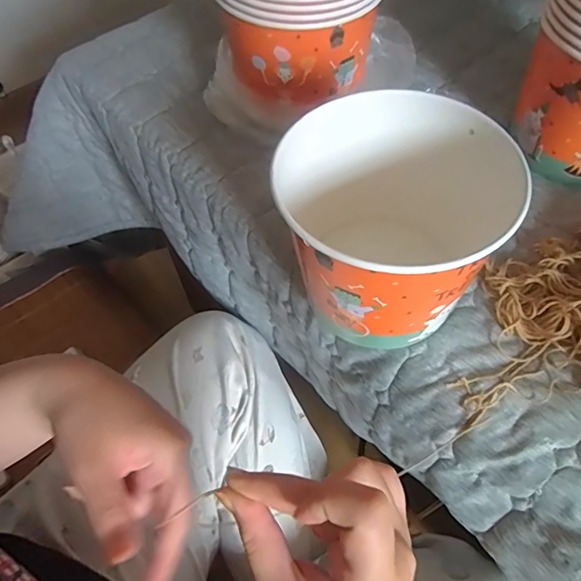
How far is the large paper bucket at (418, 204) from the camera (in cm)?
36.7
